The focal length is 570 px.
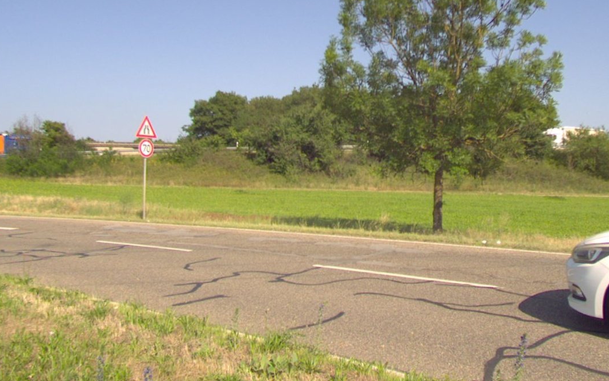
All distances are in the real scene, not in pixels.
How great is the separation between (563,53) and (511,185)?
45315mm

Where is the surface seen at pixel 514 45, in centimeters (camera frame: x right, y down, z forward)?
(500, -335, 1327)

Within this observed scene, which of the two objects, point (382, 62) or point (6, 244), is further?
point (382, 62)

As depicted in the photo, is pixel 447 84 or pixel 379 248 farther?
pixel 447 84

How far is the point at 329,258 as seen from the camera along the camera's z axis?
31.5 feet

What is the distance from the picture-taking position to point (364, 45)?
1520cm

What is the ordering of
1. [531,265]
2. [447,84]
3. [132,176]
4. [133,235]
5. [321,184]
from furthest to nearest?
[132,176], [321,184], [133,235], [447,84], [531,265]

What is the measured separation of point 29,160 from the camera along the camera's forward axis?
6429cm

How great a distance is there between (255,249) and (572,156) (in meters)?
61.0

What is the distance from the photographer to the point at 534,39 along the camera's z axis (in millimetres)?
13586

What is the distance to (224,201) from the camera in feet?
110

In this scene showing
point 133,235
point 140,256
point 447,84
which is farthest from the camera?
point 133,235

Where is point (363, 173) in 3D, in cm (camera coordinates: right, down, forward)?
(630, -180, 6067)

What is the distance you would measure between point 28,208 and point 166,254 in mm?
17605

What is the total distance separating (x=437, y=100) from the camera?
46.5 ft

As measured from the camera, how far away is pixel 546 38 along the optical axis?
44.2 feet

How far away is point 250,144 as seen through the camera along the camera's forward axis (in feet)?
203

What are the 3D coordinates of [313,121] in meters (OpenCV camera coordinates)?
(1.04, -7.22, 61.34)

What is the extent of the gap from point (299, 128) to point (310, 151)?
9.25ft

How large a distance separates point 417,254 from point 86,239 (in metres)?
7.85

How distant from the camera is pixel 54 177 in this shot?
62625mm

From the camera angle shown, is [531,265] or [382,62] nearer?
[531,265]

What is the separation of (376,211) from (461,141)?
14.7 metres
